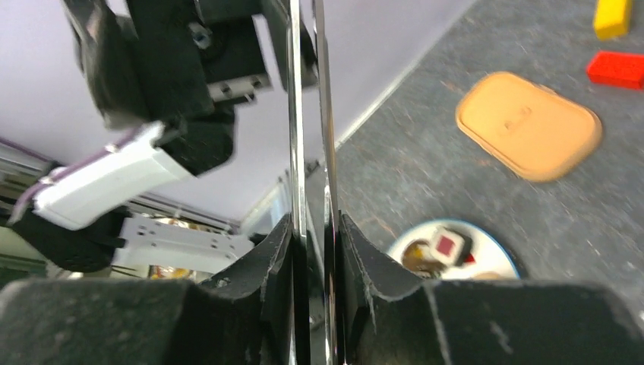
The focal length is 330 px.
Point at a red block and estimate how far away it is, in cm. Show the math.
Location: (616, 68)
Endpoints: (614, 85), (617, 52)
Size in pixels = sqrt((617 - 614)^2 + (85 - 52)^2) = 33 px
Real size ≈ 3.4 cm
Depth = focal length * real size / size in pixels = 330 * 3.4 / 33 = 34.0 cm
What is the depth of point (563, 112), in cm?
38.9
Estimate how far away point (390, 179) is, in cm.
57.5
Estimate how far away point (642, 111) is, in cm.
34.0
